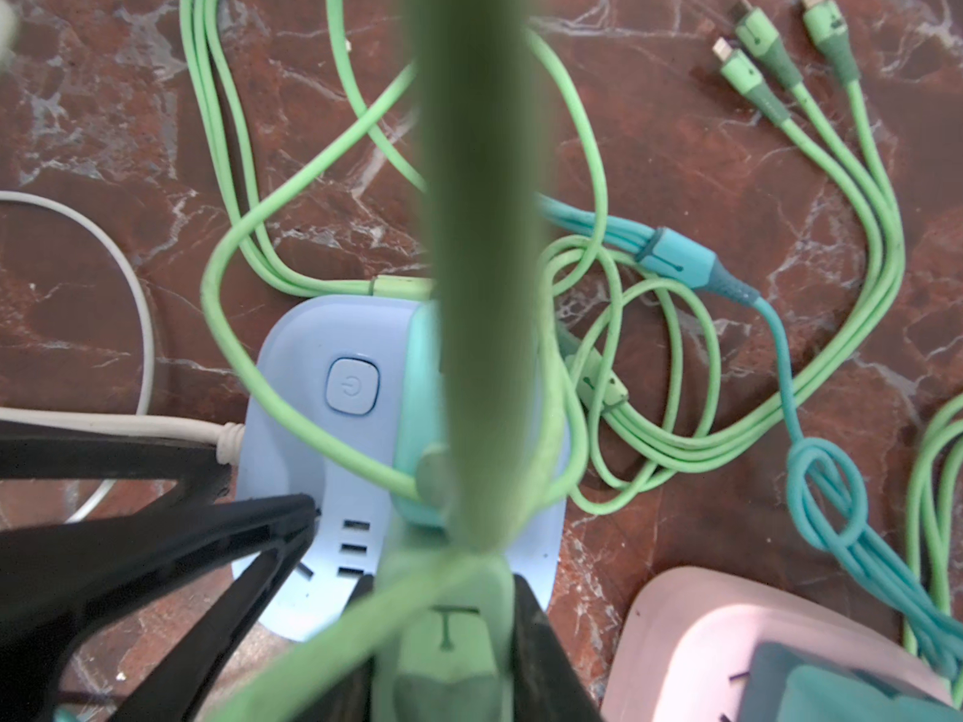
Need the left-right offset of the light green plug at (825,22) wrt the fingertips.
Options: left: 16 cm | right: 16 cm
right: 16 cm
Measured only along the gripper's pointing direction, how far away from the fingertips is the light green plug at (825,22)?
Options: 22 cm | 14 cm
14 cm
In the image seen by the wrist camera, must the arm shift upward or downward to aim at the light green plug at (825,22)?
Options: up | down
up
